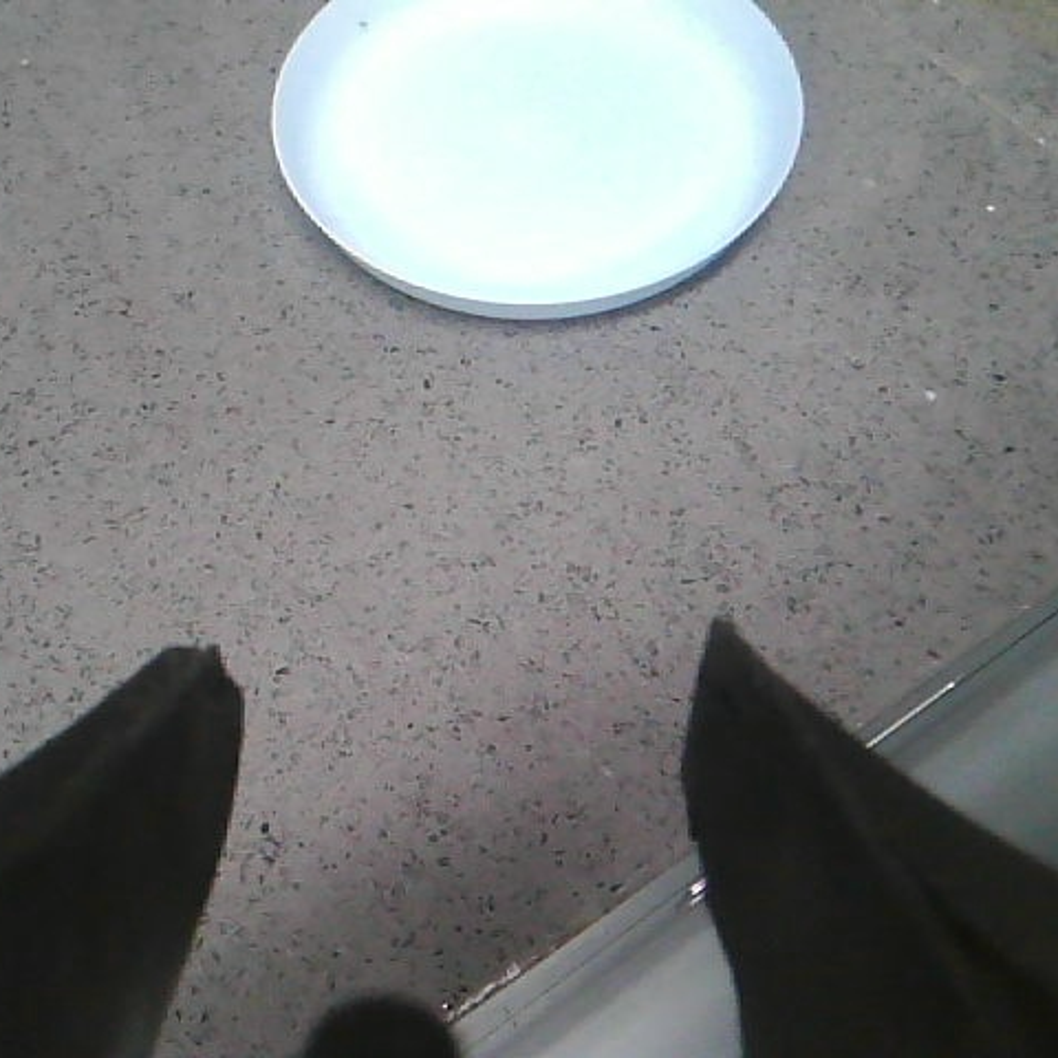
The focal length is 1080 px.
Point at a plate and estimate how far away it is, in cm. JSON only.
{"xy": [516, 159], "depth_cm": 38.5}
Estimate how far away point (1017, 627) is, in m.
0.297
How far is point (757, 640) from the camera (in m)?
0.298
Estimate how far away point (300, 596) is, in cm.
31.0
